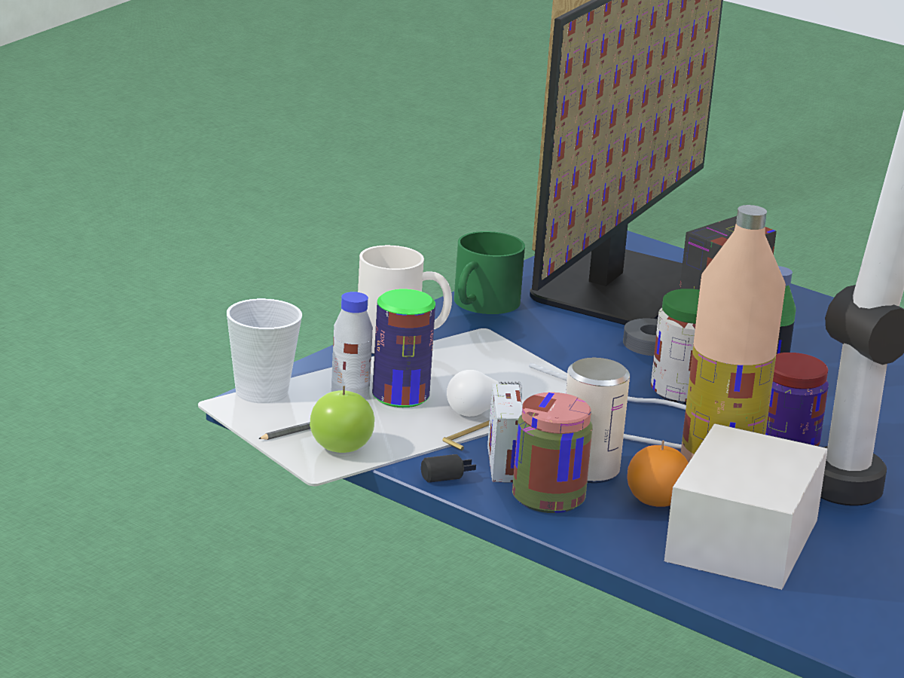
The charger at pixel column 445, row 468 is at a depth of 7.7 ft.
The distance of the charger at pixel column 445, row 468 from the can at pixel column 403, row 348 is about 0.6 ft.
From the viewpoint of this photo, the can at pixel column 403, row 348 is 8.1 ft away.
